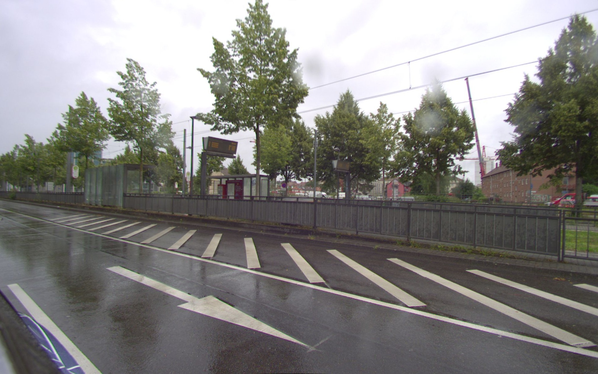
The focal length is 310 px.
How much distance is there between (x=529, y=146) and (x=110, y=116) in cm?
3046

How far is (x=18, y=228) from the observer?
13069 mm

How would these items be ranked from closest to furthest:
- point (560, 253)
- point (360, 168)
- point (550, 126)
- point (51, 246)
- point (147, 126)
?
point (560, 253) → point (51, 246) → point (147, 126) → point (550, 126) → point (360, 168)

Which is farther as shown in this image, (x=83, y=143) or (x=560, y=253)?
(x=83, y=143)

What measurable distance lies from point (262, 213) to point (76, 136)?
20.1 metres

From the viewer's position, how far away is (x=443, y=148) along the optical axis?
1214 inches

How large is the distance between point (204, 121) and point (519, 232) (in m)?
10.8

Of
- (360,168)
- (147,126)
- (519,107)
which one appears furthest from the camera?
(360,168)

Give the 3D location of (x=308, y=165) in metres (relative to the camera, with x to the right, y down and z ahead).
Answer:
(1.73, -2.52, 38.22)

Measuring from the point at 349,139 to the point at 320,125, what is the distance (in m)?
4.17

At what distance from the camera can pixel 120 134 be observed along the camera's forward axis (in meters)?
17.5

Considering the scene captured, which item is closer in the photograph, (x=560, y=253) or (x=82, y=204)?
(x=560, y=253)

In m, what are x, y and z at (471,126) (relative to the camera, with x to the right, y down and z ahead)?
(16.27, -5.29, 28.54)

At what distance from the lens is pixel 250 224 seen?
11.1m

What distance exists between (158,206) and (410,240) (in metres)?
12.8

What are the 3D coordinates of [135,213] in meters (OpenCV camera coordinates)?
(-8.78, 1.49, 17.16)

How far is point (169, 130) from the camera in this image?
18.2m

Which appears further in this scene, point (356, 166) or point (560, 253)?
point (356, 166)

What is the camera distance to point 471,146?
29036 millimetres

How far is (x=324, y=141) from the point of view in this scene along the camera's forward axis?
110ft

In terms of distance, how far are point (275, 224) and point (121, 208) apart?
13.0 meters

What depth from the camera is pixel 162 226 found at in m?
13.8

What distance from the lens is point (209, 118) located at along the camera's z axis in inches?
489
